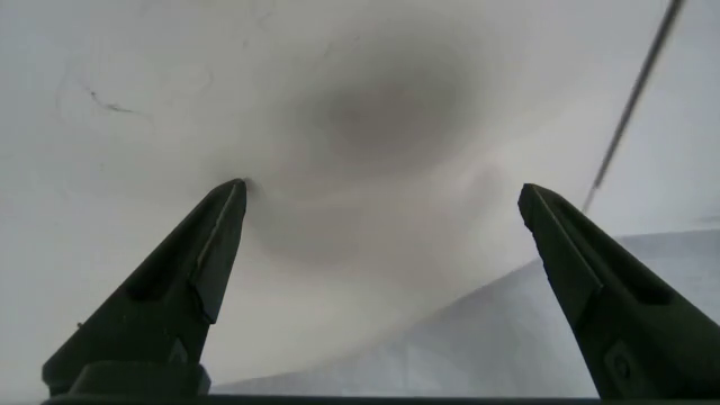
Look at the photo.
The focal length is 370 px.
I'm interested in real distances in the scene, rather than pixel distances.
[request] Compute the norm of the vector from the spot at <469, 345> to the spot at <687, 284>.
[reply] 335mm.
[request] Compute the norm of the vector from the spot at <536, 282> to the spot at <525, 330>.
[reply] 79mm.
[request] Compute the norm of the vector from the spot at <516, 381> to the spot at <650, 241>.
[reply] 308mm.
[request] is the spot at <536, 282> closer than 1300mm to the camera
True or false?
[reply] True.
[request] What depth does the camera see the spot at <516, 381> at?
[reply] 579mm.
